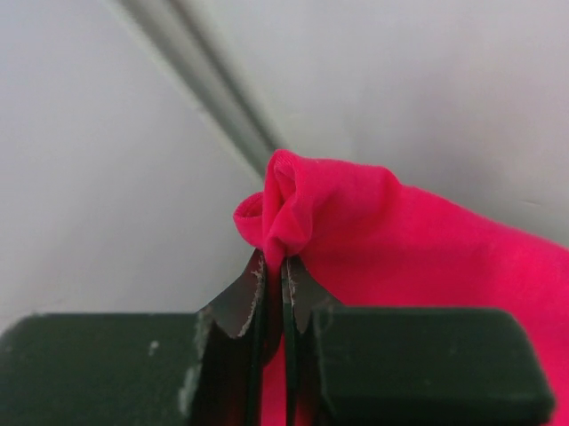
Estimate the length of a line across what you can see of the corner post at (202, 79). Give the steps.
Actual size ≈ 3.2 cm
Endpoints: (190, 89), (225, 62)
Size in the image = √((225 - 190)² + (89 - 62)²) = 44 px
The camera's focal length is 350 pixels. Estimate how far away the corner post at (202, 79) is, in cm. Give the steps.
Distance = focal length × actual size / size in the image = 350 × 3.2 / 44 = 25.5 cm
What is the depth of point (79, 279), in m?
0.224
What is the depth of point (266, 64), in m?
0.239
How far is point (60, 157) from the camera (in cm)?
19.6
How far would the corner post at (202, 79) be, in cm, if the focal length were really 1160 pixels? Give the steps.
Distance = focal length × actual size / size in the image = 1160 × 3.2 / 44 = 84.4 cm
